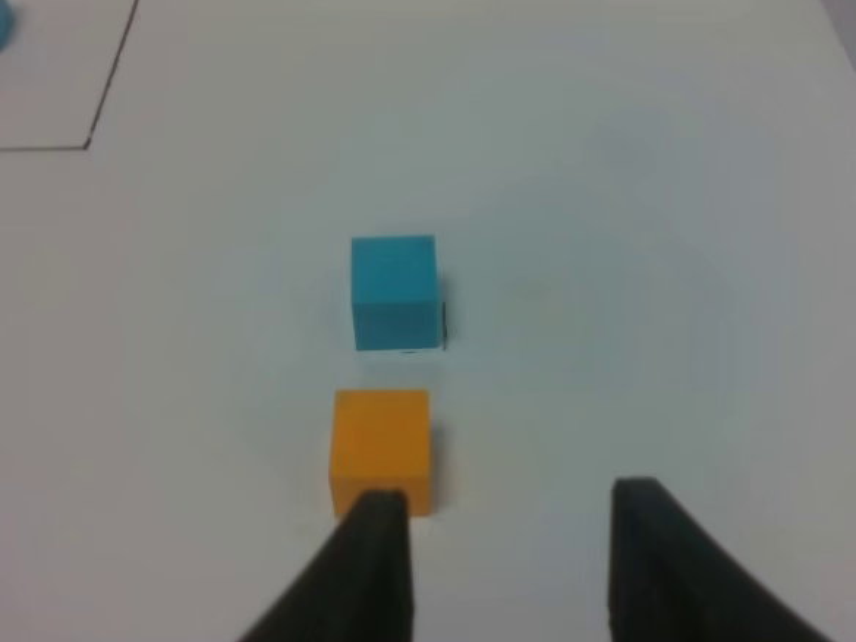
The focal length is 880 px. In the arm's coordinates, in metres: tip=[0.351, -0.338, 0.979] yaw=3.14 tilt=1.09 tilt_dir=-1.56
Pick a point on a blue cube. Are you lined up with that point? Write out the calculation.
Blue cube: pixel (393, 292)
Going straight down, the gripper lands: below the picture
Gap right in the picture ≈ -0.042 m
Gap up in the picture ≈ 0.211 m
Picture right, in the arm's axes = (cos(yaw), sin(yaw)) = (cos(3.14), sin(3.14)) = (-1.000, 0.002)
Picture up, in the arm's axes = (-sin(yaw), cos(yaw)) = (-0.002, -1.000)
Move = gap right × picture right + gap up × picture up = -0.042 × (-1.000, 0.002) + 0.211 × (-0.002, -1.000) = (0.042, -0.211) m
Target = tip + move = (0.351, -0.338) + (0.042, -0.211) = (0.393, -0.549) m
Distance to move = √(0.042² + (-0.211)²) = 0.215 m
Lined up (within 0.02 m)? 0.215 ≥ 0.02, so no
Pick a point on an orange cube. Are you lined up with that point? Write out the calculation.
Orange cube: pixel (383, 447)
Going straight down, the gripper lands: below the picture
Gap right in the picture ≈ -0.043 m
Gap up in the picture ≈ 0.132 m
Picture right, in the arm's axes = (cos(yaw), sin(yaw)) = (cos(3.14), sin(3.14)) = (-1.000, 0.002)
Picture up, in the arm's axes = (-sin(yaw), cos(yaw)) = (-0.002, -1.000)
Move = gap right × picture right + gap up × picture up = -0.043 × (-1.000, 0.002) + 0.132 × (-0.002, -1.000) = (0.043, -0.132) m
Target = tip + move = (0.351, -0.338) + (0.043, -0.132) = (0.394, -0.470) m
Distance to move = √(0.043² + (-0.132)²) = 0.139 m
Lined up (within 0.02 m)? 0.139 ≥ 0.02, so no
